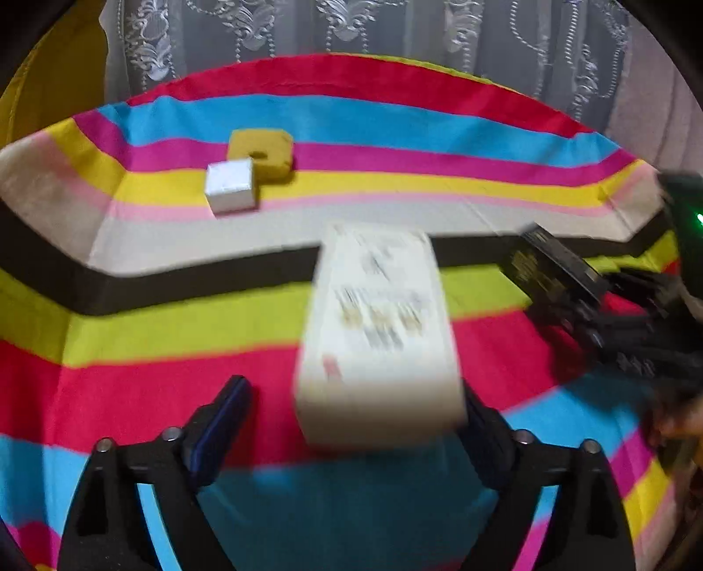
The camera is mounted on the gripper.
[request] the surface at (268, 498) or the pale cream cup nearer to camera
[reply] Not in frame.
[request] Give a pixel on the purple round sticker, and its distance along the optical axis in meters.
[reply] Purple round sticker not found.
